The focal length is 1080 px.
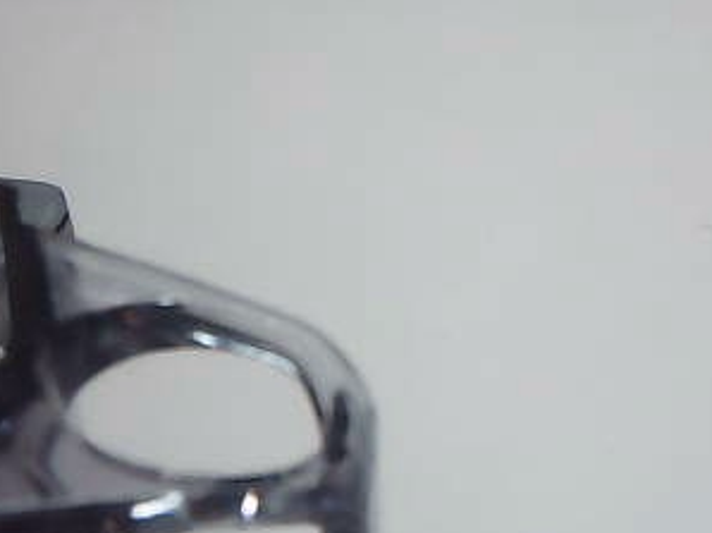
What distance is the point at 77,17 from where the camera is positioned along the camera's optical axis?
42.0cm

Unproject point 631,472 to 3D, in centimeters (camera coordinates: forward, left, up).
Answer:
(22.6, -5.8, -4.3)

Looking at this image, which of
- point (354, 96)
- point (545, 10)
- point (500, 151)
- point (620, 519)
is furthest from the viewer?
point (545, 10)

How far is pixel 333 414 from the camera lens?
0.785ft

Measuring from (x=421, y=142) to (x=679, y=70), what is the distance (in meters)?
0.095

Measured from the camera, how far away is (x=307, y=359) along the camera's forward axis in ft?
0.836

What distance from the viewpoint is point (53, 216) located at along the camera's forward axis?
0.290 metres

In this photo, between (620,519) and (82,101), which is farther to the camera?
(82,101)

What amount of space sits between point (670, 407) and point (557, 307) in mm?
41

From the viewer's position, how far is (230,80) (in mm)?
373

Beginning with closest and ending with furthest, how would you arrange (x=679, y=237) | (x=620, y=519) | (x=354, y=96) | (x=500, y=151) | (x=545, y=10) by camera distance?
(x=620, y=519) < (x=679, y=237) < (x=500, y=151) < (x=354, y=96) < (x=545, y=10)

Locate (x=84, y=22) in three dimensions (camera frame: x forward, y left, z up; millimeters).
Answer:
(416, 101, 92)

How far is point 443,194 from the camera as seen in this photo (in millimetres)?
310

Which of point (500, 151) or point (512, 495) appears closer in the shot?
point (512, 495)

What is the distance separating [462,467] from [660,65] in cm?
18.5

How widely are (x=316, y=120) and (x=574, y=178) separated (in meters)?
0.087

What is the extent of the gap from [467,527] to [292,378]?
5.4 cm

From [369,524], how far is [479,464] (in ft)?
0.093

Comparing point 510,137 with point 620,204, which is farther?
point 510,137

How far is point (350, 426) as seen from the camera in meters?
0.237

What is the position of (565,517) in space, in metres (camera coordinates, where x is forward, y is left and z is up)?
(0.220, -0.042, -0.051)

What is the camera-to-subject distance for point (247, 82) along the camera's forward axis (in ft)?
1.217

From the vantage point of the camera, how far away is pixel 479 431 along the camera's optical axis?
24.0 centimetres
